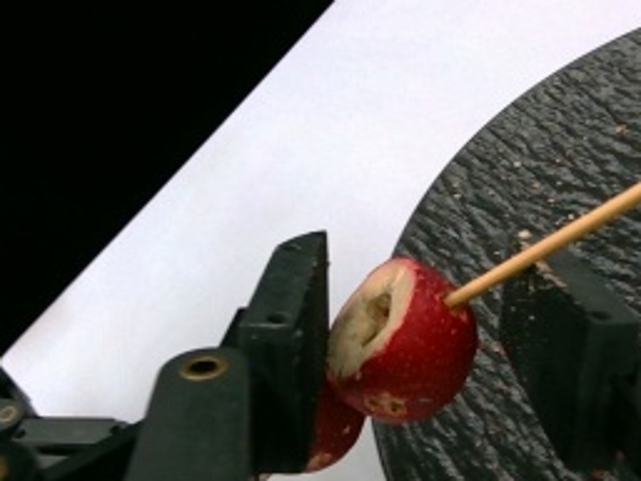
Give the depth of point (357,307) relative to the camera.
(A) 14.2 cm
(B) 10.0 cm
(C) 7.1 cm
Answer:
B
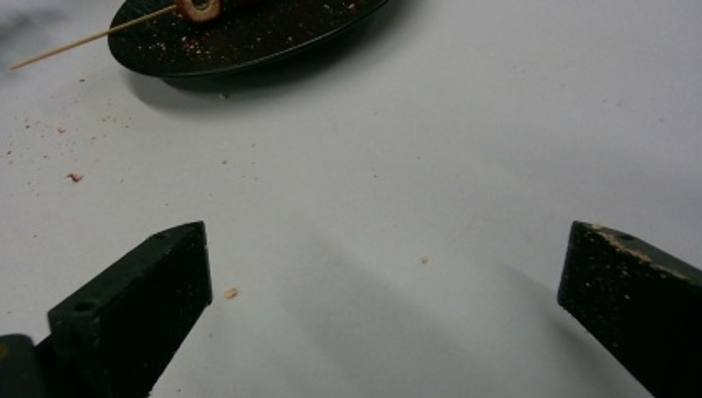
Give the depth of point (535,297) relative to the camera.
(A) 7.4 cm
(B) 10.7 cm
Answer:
B
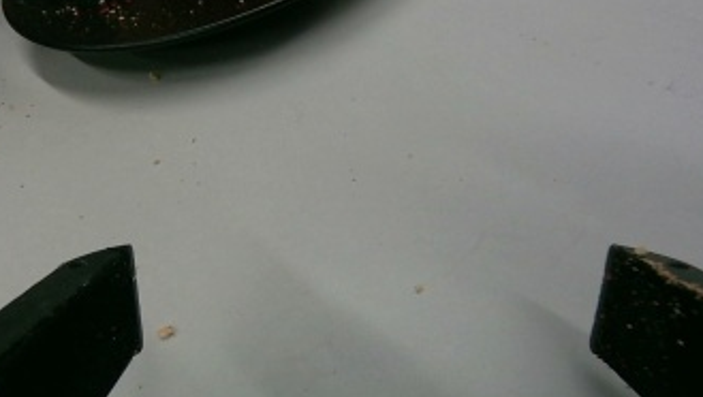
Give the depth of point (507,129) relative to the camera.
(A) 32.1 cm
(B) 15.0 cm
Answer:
B
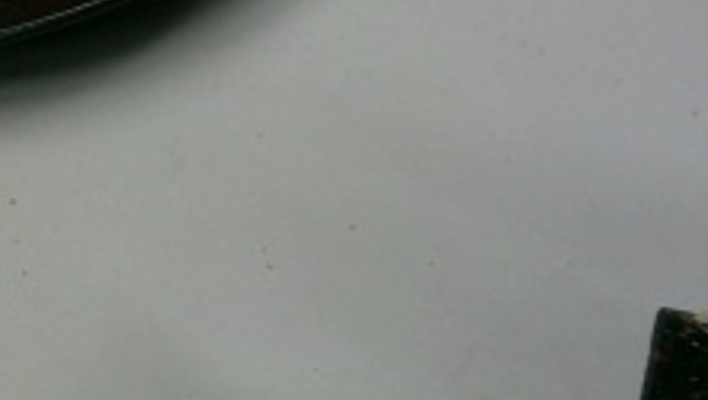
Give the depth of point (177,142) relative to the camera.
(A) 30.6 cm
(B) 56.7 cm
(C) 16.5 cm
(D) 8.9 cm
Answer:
C
